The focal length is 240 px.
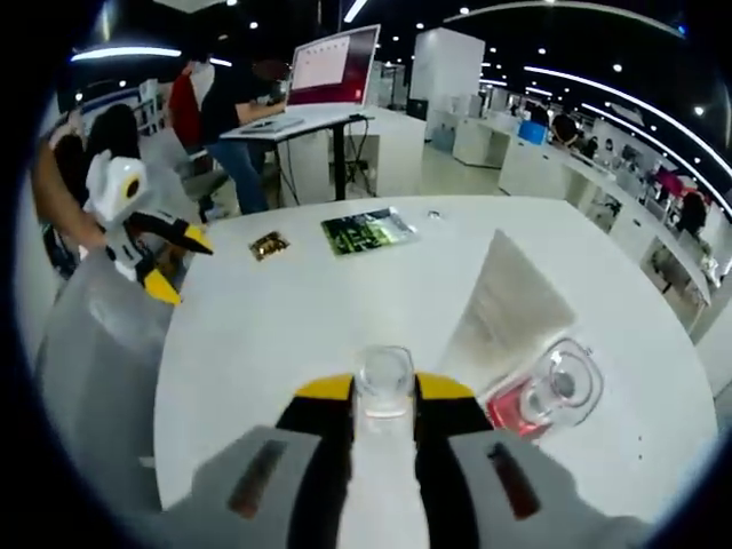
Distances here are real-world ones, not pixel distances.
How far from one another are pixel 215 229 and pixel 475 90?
503.8 cm

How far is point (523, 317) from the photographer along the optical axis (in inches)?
3.60

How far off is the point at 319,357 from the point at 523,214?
603 mm

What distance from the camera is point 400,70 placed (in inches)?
157.76

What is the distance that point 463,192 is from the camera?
8.387ft

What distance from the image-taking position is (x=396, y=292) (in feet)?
1.076

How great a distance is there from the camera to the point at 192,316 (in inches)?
10.25

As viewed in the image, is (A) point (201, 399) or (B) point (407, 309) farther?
(B) point (407, 309)

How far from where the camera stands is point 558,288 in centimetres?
35.4

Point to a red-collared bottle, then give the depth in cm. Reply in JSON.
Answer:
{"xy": [546, 392], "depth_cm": 7.8}

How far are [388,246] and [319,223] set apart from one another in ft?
0.481

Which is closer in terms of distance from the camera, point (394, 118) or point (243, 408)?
point (243, 408)

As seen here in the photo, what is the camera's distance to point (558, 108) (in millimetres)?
3073

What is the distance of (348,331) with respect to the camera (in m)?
0.276

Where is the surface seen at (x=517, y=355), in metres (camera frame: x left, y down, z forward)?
(-0.063, 0.041, 0.095)

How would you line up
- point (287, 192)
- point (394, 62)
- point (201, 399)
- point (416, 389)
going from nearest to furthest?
1. point (416, 389)
2. point (201, 399)
3. point (287, 192)
4. point (394, 62)

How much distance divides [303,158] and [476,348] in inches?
73.49

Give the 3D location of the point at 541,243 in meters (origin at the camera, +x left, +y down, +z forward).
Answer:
(-0.365, -0.058, 0.462)
